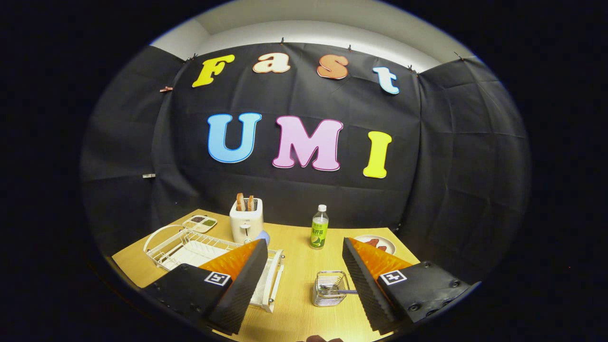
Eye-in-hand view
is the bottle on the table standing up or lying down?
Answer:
standing upright
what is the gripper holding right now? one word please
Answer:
nothing
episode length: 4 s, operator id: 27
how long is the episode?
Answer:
4 s
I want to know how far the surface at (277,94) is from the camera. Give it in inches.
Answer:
29.1 inches
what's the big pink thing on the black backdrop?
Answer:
a letter m
